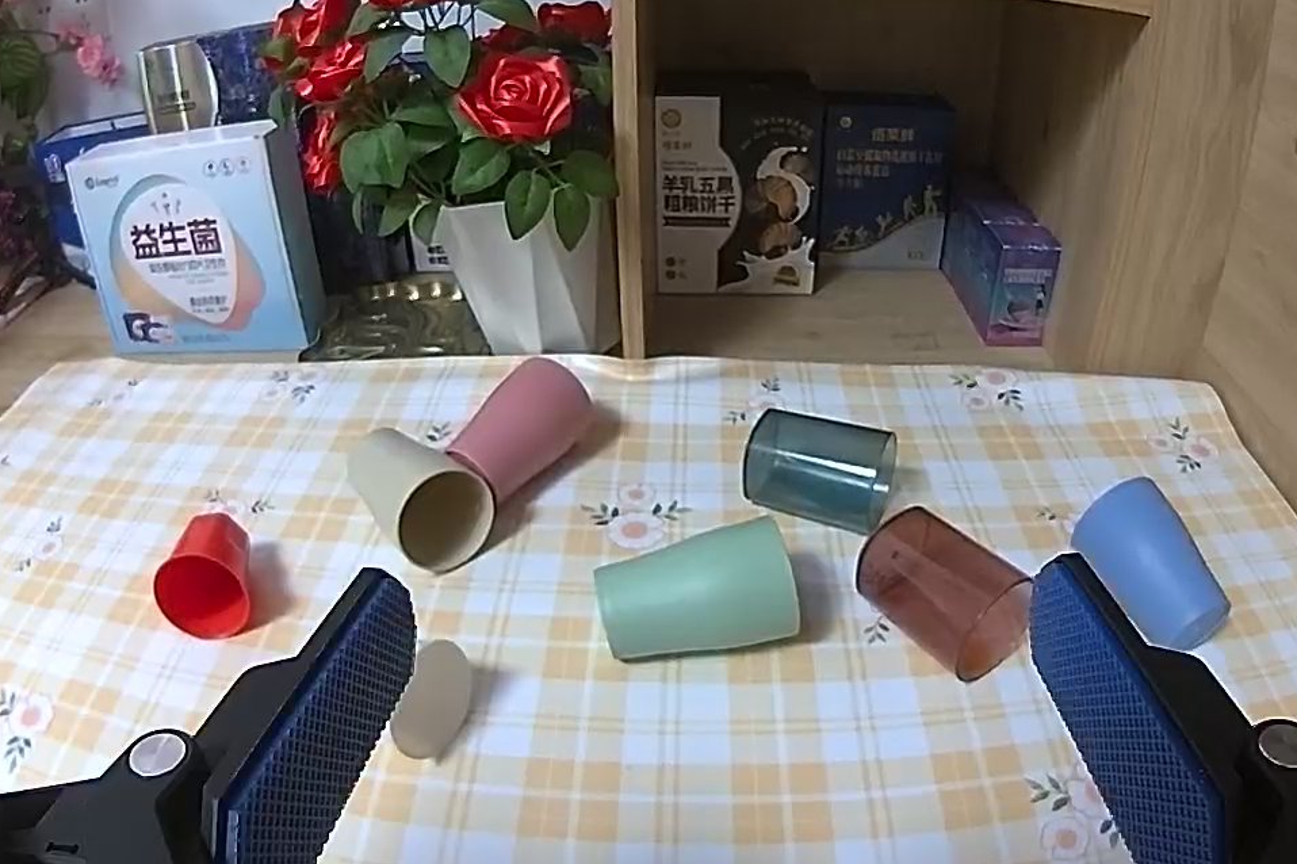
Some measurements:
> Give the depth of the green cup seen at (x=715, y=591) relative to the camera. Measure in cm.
roughly 43.1 centimetres
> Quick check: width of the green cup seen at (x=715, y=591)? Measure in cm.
roughly 6.4 centimetres
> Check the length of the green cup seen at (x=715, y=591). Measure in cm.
roughly 10.3 centimetres
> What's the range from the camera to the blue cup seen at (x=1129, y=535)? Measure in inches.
roughly 18.2 inches
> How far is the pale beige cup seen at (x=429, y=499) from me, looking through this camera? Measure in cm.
roughly 52.2 centimetres
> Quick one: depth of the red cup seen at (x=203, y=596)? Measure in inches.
roughly 17.8 inches
